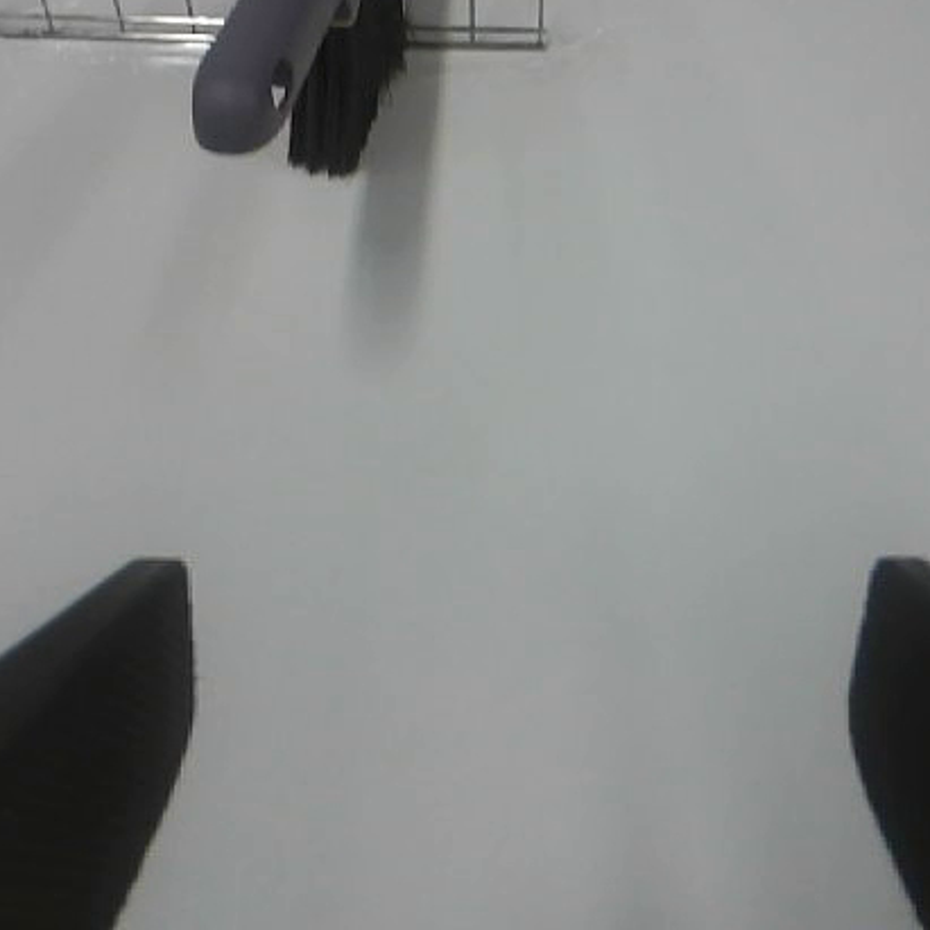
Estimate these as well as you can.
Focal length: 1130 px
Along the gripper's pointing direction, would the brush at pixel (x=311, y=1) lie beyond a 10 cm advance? yes
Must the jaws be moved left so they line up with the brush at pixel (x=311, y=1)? yes
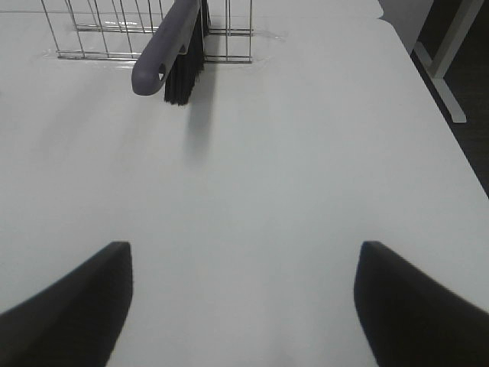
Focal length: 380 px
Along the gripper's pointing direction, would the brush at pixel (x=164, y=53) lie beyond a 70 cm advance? no
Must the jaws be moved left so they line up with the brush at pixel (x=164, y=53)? yes
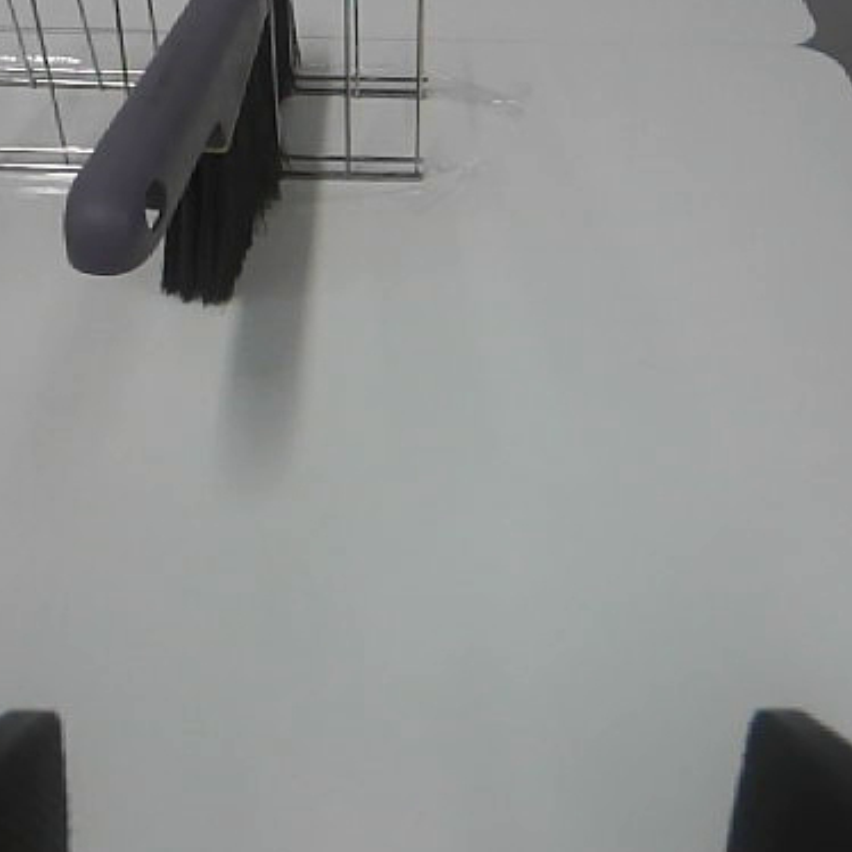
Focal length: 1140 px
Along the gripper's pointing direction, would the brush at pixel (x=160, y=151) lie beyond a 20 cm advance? yes
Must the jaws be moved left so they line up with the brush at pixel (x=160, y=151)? yes
